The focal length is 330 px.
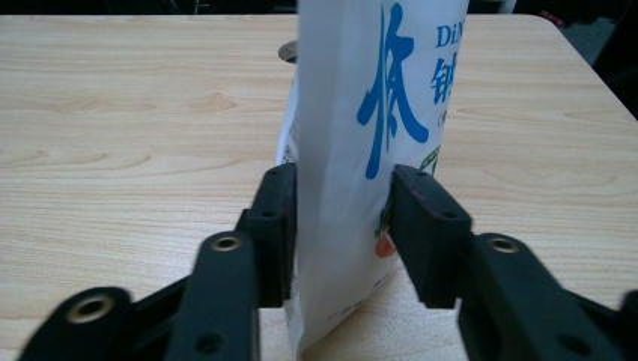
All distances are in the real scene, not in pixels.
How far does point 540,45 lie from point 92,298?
1.244ft

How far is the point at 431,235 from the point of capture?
0.243 feet

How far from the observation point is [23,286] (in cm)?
16.7

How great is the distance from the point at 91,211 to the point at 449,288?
208 mm

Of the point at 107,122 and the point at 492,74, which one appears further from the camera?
the point at 492,74

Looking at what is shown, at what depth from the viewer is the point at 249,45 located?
0.33 m

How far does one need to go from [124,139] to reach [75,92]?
9.5cm

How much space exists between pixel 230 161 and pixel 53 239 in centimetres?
10.9

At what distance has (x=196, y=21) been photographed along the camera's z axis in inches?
14.61

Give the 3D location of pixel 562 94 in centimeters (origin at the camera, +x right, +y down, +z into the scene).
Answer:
(19.1, -6.8, 25.4)

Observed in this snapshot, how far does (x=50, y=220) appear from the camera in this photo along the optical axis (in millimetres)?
195

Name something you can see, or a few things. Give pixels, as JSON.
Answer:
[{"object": "white pouch", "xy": [361, 113]}]

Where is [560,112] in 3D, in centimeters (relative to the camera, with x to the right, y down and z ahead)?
(17.9, -5.1, 24.0)

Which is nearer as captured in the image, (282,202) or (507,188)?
(282,202)

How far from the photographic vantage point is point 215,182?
208mm

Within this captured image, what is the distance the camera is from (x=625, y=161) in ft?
0.67

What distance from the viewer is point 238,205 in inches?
7.71

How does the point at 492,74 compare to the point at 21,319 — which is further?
the point at 492,74
